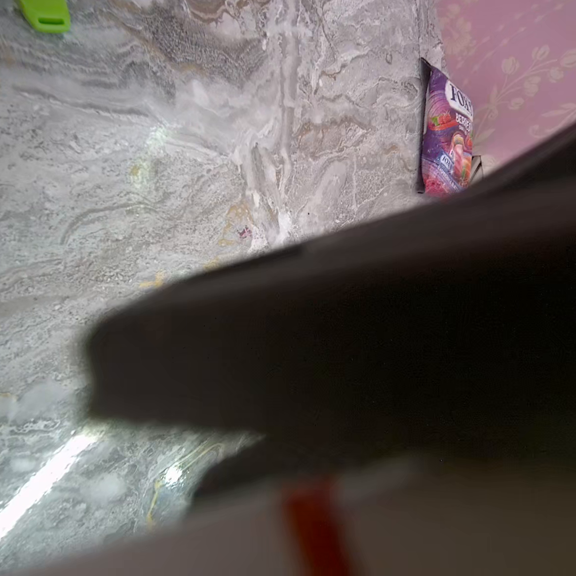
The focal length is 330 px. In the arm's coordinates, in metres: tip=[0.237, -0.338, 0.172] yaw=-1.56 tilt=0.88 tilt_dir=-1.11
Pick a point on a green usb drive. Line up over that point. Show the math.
Green usb drive: at (42, 7)
Spot straight below the gripper: (131, 341)
Offset right in the image ≈ -0.030 m
Offset up in the image ≈ 0.159 m
Image right, in the arm's axes = (cos(yaw), sin(yaw)) = (cos(-1.56), sin(-1.56)) = (0.011, -1.000)
Image up, in the arm's axes = (-sin(yaw), cos(yaw)) = (1.000, 0.011)
Move = offset right * image right + offset up * image up = -0.030 * (0.011, -1.000) + 0.159 * (1.000, 0.011) = (0.159, 0.032) m
Target = tip + move = (0.237, -0.338) + (0.159, 0.032) = (0.396, -0.306) m
Length of the move = sqrt(0.159^2 + 0.032^2) = 0.162 m
Already lined up (within 0.02 m)? 0.162 >= 0.02, so no
